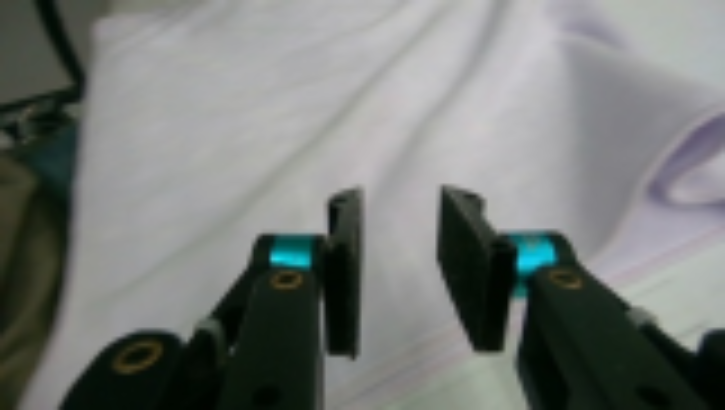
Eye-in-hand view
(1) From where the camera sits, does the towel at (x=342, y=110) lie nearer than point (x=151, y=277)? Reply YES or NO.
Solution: NO
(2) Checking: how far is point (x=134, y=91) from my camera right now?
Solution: Approx. 26.7 centimetres
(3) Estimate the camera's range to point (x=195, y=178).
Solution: Approx. 21.3 centimetres
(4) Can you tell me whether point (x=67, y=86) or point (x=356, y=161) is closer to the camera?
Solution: Point (x=356, y=161)
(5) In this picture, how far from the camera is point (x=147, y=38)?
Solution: Approx. 30.8 centimetres
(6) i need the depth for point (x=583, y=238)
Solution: Approx. 17.2 centimetres
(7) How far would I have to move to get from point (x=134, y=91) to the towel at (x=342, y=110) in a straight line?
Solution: Approx. 15.7 centimetres
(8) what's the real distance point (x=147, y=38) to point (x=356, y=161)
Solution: Approx. 23.1 centimetres
